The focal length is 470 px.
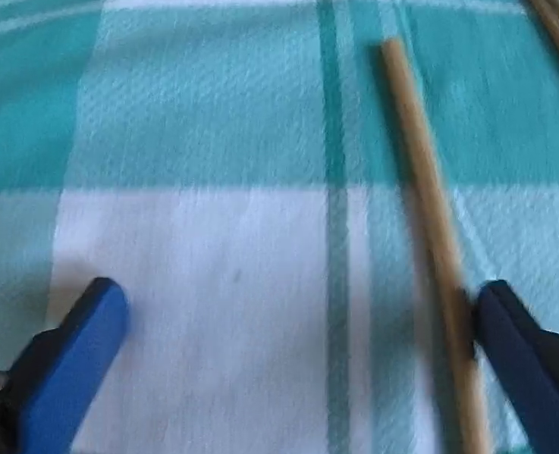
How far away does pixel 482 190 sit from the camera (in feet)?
0.42

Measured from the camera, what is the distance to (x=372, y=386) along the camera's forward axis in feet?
0.37

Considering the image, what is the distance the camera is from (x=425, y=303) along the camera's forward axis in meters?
0.12

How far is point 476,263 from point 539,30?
0.10 meters

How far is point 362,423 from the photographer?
110mm

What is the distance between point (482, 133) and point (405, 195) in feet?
0.11

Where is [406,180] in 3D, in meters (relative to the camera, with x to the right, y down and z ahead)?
(0.036, -0.013, 0.129)

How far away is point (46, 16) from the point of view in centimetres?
15.2

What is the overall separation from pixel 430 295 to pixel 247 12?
109 mm

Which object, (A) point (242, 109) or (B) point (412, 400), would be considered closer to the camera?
(B) point (412, 400)

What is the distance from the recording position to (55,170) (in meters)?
0.13

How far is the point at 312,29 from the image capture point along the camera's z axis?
145mm

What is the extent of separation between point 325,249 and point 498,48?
0.311 feet

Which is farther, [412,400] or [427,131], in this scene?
[427,131]

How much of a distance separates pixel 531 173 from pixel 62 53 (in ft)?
0.53

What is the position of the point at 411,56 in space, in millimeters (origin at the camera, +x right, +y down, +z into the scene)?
(43, -55, 142)

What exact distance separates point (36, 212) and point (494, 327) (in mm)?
129

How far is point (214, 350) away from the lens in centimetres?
11.6

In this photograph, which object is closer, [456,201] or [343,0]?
[456,201]

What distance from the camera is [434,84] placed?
138mm

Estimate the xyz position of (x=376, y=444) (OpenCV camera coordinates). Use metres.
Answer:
(0.023, 0.056, 0.108)
